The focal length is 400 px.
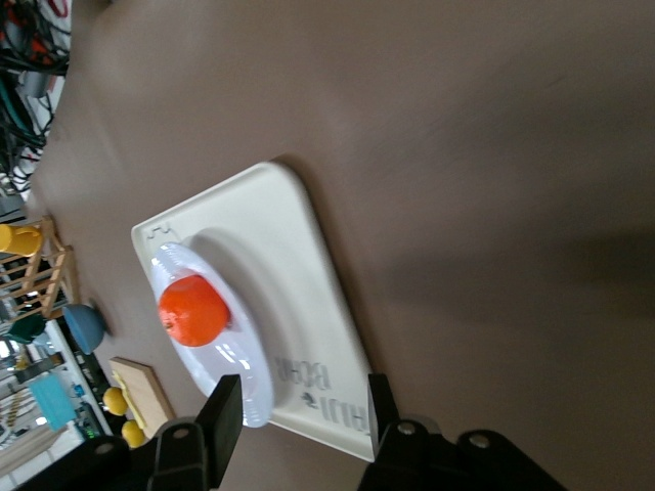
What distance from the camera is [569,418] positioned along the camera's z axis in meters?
0.210

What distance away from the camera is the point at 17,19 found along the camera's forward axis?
22.17 inches

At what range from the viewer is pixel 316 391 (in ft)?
1.237

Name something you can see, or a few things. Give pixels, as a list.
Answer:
- plate (248,385)

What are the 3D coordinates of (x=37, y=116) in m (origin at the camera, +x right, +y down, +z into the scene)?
(-0.543, -0.243, 0.728)

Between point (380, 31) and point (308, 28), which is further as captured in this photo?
point (308, 28)

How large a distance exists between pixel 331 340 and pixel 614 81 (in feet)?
0.829

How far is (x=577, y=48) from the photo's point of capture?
15.2 cm

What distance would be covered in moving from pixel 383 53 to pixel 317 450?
1.295ft

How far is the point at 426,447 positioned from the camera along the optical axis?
10.8 centimetres

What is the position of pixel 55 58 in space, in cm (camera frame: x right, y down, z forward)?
(-37.7, -25.9, 53.9)

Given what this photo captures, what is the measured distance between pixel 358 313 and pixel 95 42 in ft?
1.376

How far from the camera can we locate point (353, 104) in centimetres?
23.3

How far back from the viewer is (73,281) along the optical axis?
39.98 inches

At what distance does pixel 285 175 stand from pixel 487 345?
0.567ft

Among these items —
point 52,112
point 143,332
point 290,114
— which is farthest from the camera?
point 143,332

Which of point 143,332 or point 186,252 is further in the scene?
point 143,332

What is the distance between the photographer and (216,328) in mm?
423
